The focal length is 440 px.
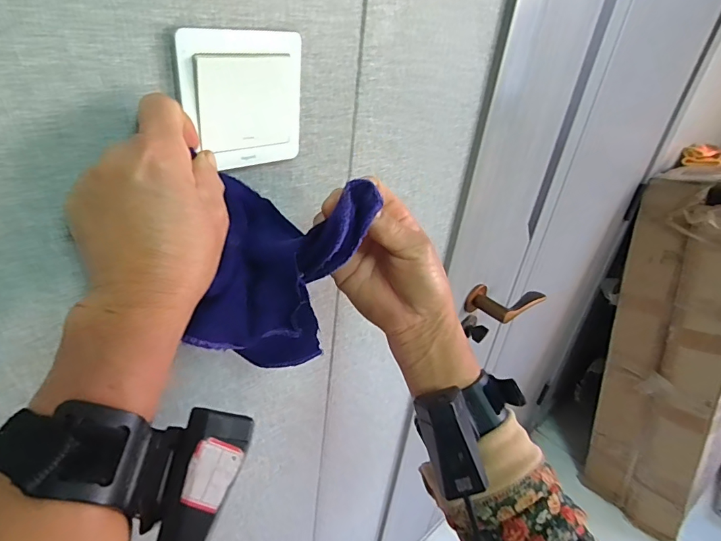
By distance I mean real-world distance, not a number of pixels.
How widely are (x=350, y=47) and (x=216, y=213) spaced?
0.593 ft

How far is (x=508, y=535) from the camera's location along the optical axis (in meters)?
0.304

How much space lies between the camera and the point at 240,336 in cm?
29.8

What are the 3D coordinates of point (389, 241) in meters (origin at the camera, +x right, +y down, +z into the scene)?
(0.020, -0.020, 0.302)

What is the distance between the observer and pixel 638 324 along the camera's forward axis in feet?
4.350

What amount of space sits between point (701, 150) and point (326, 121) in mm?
1517

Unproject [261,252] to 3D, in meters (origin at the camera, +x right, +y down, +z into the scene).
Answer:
(-0.067, -0.012, 0.299)

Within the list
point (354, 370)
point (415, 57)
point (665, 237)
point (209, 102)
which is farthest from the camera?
point (665, 237)

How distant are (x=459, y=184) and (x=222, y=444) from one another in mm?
419

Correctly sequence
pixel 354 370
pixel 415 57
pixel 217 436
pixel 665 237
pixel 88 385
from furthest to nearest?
1. pixel 665 237
2. pixel 354 370
3. pixel 415 57
4. pixel 217 436
5. pixel 88 385

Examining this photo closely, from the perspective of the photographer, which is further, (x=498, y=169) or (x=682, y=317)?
(x=682, y=317)

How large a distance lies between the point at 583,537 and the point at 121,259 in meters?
0.348

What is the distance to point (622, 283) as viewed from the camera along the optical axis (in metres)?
1.317

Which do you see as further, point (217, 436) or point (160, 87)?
point (160, 87)

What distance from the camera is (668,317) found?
1275mm

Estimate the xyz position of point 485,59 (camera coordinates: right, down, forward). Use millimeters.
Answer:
(130, -220, 458)

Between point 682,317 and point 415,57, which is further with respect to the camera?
point 682,317

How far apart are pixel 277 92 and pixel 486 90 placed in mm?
269

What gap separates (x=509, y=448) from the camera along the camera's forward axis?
0.316 m

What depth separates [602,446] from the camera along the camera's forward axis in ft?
4.991

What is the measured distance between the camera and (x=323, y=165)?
37.4 centimetres

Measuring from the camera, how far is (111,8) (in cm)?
22.8

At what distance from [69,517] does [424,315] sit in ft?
0.752
